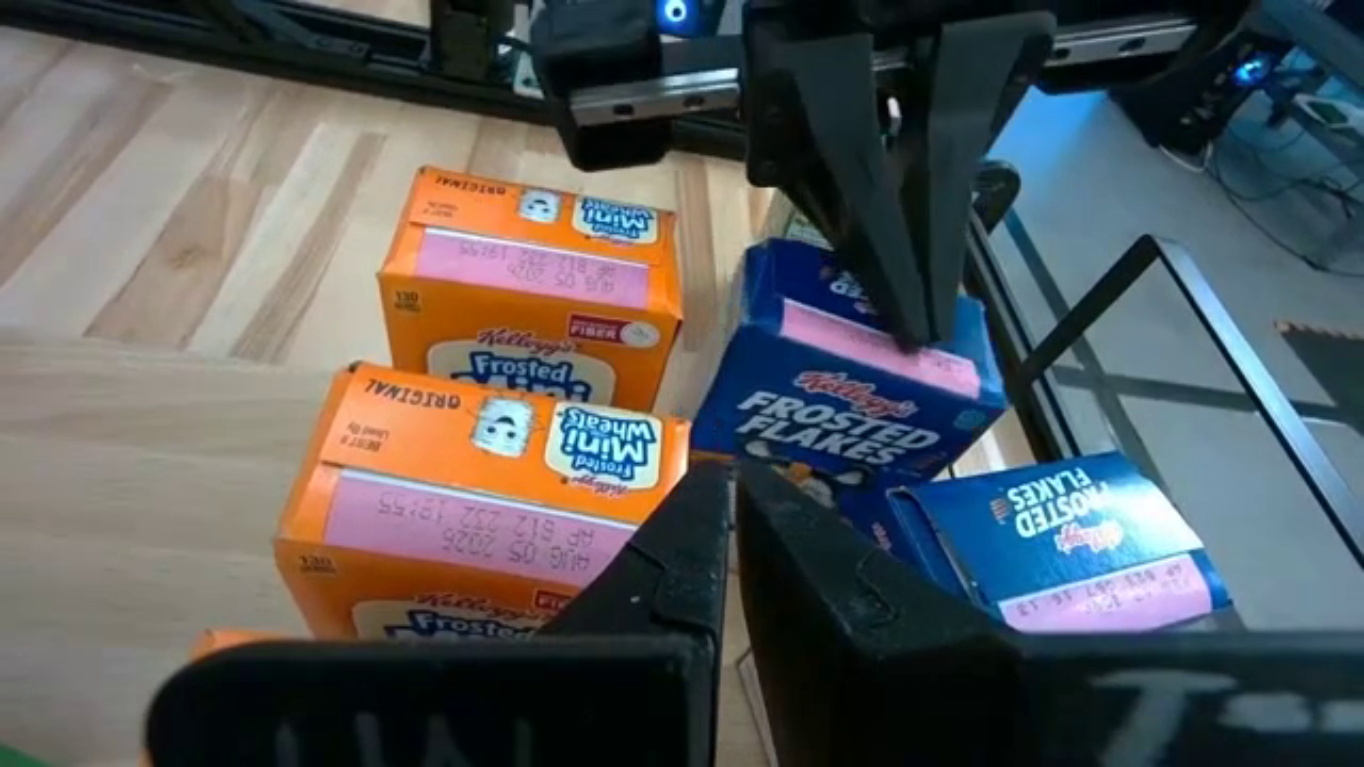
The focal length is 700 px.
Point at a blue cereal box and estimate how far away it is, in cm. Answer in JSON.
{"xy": [849, 408], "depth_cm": 18.6}
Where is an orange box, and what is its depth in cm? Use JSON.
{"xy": [527, 275], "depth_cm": 16.6}
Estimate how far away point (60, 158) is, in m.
0.379
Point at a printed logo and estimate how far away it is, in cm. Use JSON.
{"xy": [608, 220], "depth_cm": 18.1}
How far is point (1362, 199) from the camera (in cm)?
274.3
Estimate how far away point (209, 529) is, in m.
0.230
